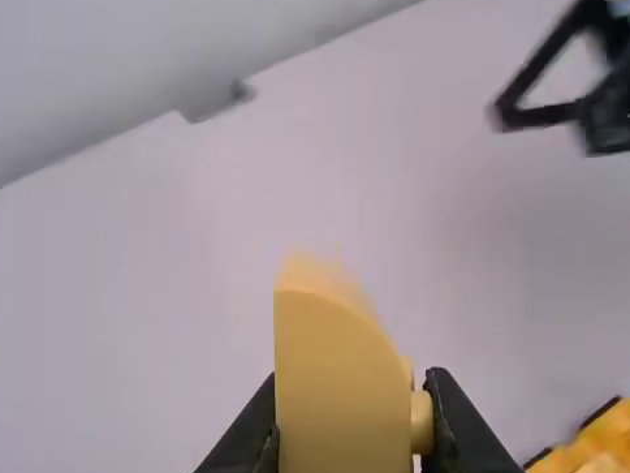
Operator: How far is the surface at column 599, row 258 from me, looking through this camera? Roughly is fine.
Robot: 33 cm
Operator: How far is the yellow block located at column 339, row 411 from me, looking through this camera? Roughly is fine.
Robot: 8 cm
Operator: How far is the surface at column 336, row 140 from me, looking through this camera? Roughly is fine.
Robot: 41 cm
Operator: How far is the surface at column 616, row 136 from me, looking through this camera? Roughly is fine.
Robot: 14 cm
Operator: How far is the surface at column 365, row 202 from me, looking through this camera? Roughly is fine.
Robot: 37 cm
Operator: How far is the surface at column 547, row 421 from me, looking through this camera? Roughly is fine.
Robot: 27 cm
